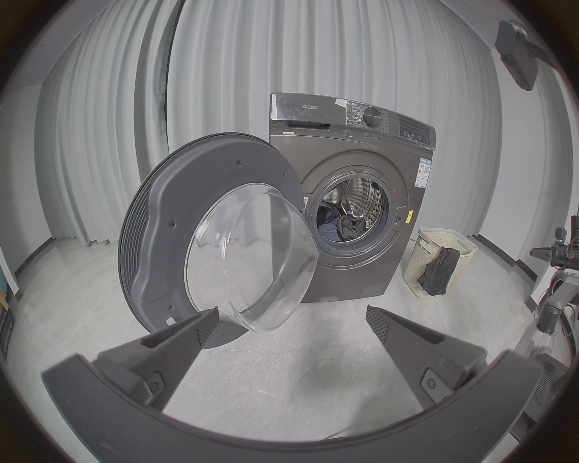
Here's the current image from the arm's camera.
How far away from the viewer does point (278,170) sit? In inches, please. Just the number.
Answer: 12.5
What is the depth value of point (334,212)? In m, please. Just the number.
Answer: 0.836
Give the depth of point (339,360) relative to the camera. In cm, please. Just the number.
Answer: 49.2
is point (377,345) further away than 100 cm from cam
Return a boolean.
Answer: false
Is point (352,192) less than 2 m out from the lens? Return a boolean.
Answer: true
